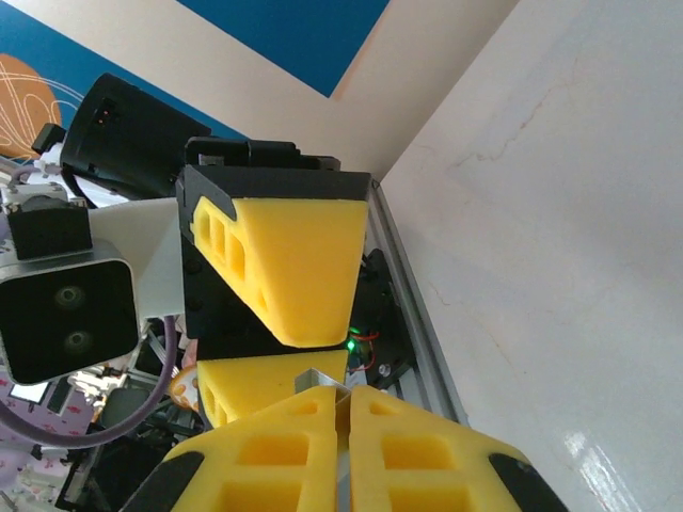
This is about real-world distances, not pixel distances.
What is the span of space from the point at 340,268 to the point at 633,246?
26.6 centimetres

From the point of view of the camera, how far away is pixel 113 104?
198 millimetres

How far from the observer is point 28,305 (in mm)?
136

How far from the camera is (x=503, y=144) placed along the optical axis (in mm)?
445

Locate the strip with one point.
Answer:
(318, 380)

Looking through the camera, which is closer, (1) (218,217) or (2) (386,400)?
(2) (386,400)

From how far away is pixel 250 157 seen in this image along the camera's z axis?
0.511 ft

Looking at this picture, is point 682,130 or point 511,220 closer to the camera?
point 682,130

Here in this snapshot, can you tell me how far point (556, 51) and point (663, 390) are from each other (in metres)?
0.35

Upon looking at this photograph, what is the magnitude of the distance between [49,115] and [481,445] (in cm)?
74.9

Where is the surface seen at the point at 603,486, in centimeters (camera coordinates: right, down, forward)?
(15.0, 13.1, 23.6)

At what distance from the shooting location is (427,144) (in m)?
0.59

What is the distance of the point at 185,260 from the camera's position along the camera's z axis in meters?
0.16

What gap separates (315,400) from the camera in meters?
0.08

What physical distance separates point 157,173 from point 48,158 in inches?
9.83

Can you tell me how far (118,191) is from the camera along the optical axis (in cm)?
21.5

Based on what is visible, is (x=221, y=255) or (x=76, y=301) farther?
(x=76, y=301)

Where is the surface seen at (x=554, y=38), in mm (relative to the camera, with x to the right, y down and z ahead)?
(230, -232, 443)
